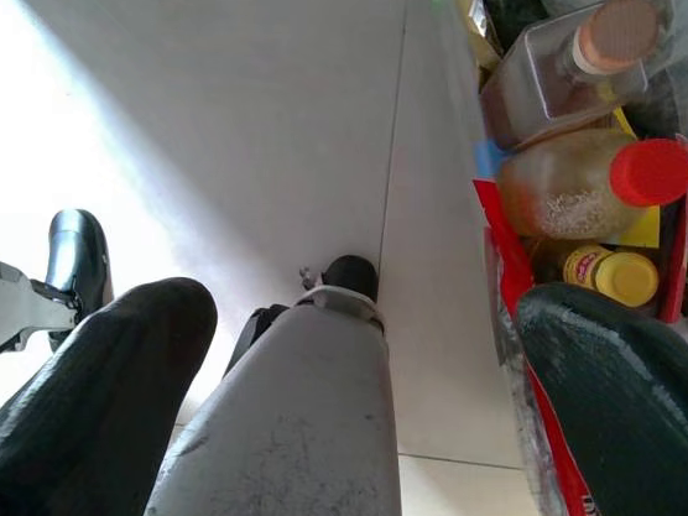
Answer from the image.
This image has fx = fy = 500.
[INFO] point <627, 386> observed depth: 2.8 inches.
[INFO] range point <227, 149> to point <285, 46>: 5.8 inches.
[INFO] camera range gap point <227, 149> over point <207, 342>: 20.4 inches.
[INFO] estimated depth of point <22, 288>: 16.8 inches.
[INFO] point <16, 63>–point <277, 90> distance: 13.6 inches.
[INFO] range point <627, 386> to point <207, 342>: 3.0 inches.
[INFO] sensor-to-point <16, 63> distance: 24.7 inches.
